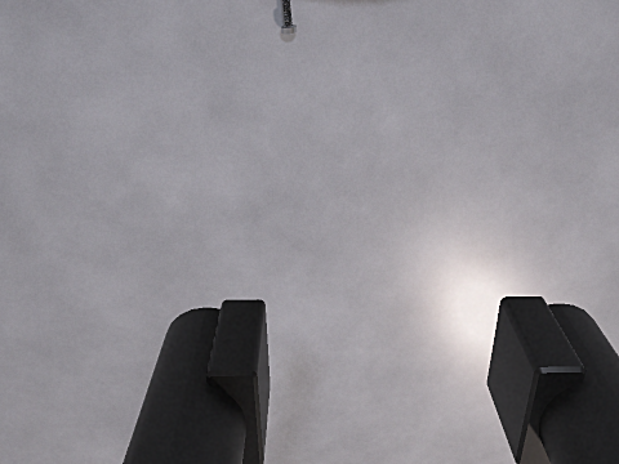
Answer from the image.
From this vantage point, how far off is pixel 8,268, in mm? approximately 346mm
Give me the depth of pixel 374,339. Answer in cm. approximately 40.7cm
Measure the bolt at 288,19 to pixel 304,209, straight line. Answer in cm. approximately 10.7cm
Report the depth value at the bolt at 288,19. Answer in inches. approximately 11.4in
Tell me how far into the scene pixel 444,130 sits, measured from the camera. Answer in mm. approximately 334mm
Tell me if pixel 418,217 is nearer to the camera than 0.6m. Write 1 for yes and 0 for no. 1
